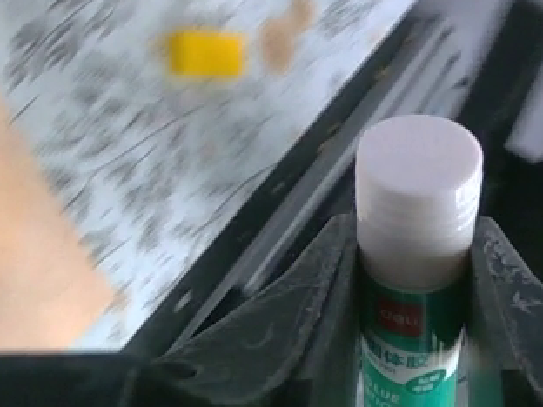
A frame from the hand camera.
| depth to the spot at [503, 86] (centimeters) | 22 |
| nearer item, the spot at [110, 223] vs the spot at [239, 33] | spot at [110, 223] |
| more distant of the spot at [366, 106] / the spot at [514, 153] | spot at [366, 106] |
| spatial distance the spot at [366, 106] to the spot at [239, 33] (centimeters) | 17 |
